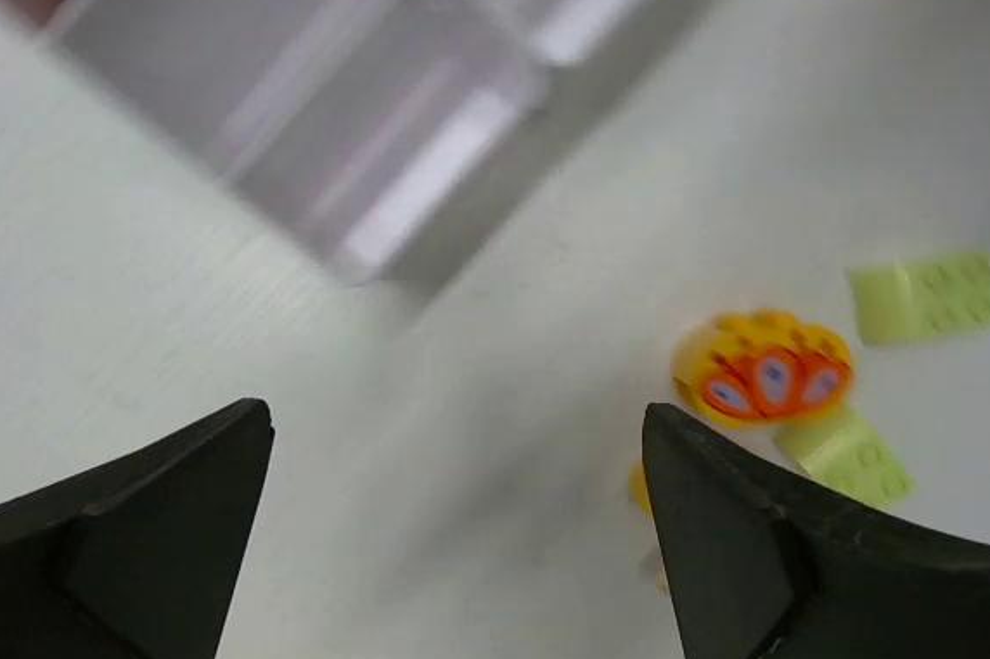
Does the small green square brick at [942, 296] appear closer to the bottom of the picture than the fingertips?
No.
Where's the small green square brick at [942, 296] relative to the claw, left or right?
right
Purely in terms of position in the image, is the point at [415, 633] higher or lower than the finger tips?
Lower.
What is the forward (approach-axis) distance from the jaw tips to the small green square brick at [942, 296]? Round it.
11 cm forward.
